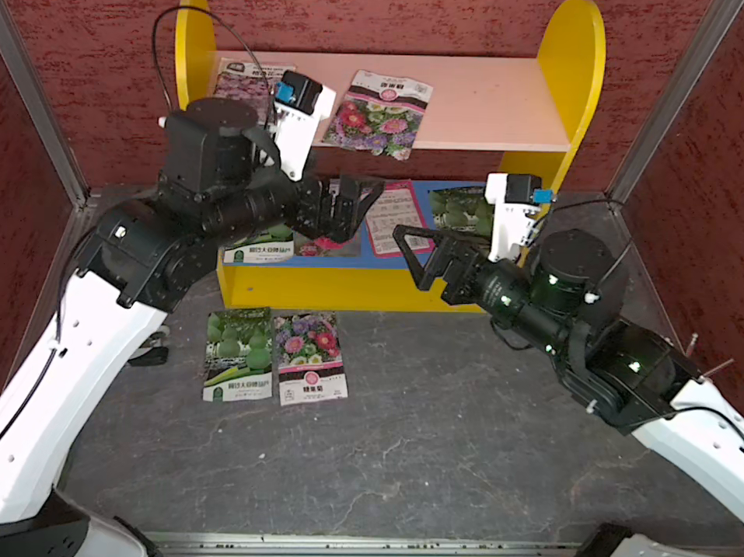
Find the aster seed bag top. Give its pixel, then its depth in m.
(310, 368), 0.955 m
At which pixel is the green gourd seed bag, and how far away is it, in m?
(238, 366), 0.965 m
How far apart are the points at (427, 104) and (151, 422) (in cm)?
65.6
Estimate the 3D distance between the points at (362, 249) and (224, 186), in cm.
52.6
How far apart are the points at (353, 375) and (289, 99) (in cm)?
58.4
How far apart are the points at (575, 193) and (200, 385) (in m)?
0.891
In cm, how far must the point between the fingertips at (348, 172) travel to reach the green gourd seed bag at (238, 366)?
48.5
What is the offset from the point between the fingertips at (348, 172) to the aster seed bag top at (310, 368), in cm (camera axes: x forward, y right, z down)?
33.9, -5.0, 29.0
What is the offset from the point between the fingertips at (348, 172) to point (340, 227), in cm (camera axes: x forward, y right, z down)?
-8.0, -1.1, 6.3
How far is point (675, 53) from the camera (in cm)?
101.3
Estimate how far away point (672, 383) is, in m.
0.468
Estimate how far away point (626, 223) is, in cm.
125.2
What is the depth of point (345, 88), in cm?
79.9
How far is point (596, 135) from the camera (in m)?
1.160
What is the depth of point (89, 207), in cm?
124.0
